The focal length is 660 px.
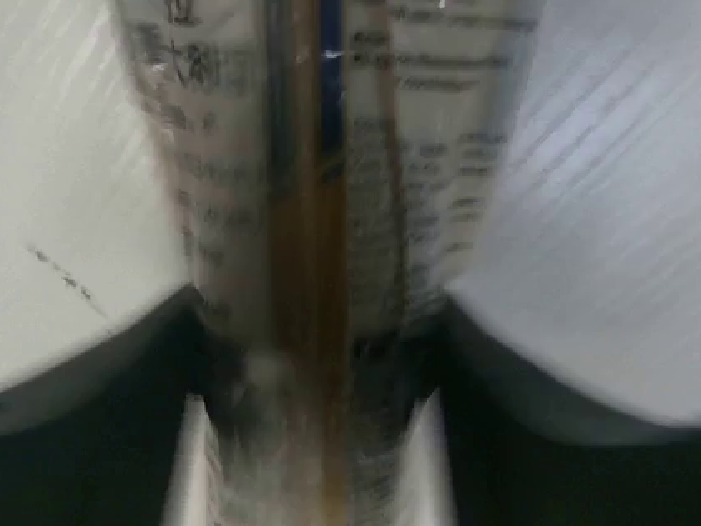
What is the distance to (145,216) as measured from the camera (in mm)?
147

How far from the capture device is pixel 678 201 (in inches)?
5.45

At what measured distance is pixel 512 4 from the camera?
10.8 cm

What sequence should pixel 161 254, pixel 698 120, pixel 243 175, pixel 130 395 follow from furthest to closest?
pixel 161 254, pixel 698 120, pixel 243 175, pixel 130 395

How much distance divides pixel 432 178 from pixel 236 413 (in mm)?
61

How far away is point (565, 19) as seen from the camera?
120 mm

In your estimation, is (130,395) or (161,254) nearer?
(130,395)

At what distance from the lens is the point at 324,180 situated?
105 mm

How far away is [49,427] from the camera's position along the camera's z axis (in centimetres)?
6.6

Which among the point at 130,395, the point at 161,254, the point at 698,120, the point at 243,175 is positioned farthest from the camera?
the point at 161,254

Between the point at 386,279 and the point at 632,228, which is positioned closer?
the point at 386,279

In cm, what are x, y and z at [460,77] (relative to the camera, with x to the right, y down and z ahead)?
(1.8, -3.1, 10.7)

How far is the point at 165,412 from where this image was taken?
10.1 centimetres

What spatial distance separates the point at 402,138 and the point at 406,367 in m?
0.048

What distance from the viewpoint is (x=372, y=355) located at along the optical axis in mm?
125

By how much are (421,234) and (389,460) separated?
52 millimetres

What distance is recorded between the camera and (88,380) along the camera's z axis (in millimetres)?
86

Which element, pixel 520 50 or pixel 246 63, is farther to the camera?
pixel 520 50

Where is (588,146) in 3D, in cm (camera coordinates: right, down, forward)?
(4.9, -2.4, 13.3)

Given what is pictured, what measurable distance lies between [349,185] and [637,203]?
69mm

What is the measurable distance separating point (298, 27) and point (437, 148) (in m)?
0.033

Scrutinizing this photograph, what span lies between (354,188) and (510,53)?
3.8 cm

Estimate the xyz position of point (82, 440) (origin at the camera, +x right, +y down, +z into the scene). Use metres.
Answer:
(-0.028, 0.019, 0.070)
